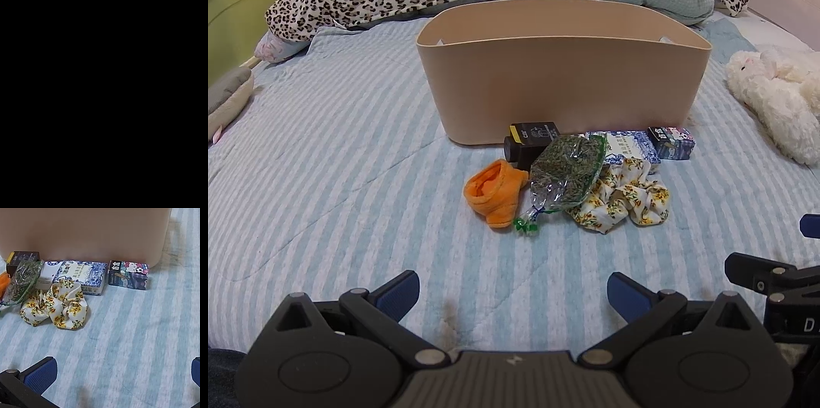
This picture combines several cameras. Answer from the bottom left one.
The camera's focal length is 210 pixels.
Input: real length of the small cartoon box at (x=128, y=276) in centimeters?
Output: 5.1 centimetres
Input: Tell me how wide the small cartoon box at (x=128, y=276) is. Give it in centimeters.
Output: 3.5 centimetres
